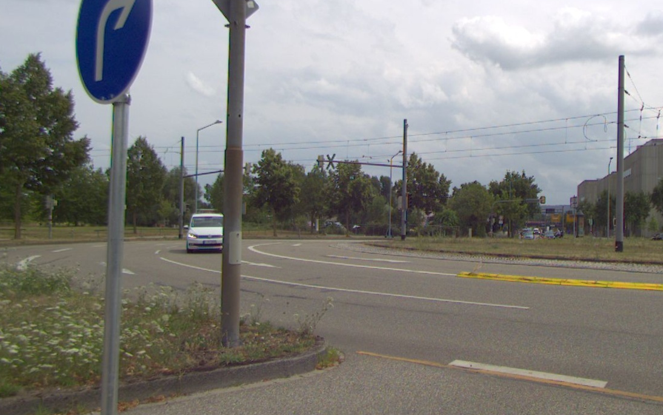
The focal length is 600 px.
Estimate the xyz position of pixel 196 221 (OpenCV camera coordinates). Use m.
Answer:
(-5.72, 0.59, 26.16)

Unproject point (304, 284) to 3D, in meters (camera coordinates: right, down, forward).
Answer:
(-0.51, 1.45, 11.82)

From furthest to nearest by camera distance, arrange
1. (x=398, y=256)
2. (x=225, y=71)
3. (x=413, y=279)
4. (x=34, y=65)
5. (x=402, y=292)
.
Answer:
(x=34, y=65) > (x=398, y=256) > (x=413, y=279) > (x=402, y=292) > (x=225, y=71)

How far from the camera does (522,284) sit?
11771 millimetres

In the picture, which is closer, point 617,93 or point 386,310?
point 386,310

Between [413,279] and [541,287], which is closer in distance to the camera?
[541,287]

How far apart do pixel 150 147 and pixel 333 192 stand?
20.5 metres

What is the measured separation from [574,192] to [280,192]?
3245 centimetres

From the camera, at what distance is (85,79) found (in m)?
2.50

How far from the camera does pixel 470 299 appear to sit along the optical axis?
31.8ft

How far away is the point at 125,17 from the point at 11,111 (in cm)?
3811

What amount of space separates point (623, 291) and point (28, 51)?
39199 mm

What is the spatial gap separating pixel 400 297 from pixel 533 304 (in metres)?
2.16

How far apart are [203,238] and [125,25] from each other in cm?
2394

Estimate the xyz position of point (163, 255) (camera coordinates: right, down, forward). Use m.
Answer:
(-5.27, 1.46, 19.51)

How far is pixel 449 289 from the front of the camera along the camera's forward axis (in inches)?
438

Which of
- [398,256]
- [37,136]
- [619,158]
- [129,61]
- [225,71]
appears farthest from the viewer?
[37,136]

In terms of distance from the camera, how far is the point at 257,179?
2609 inches

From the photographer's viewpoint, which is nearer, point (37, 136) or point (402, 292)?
point (402, 292)

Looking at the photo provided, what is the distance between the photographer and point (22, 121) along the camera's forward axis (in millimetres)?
35855

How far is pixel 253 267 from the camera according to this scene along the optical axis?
15.4 m

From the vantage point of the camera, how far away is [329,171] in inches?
2851

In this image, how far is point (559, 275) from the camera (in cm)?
1315
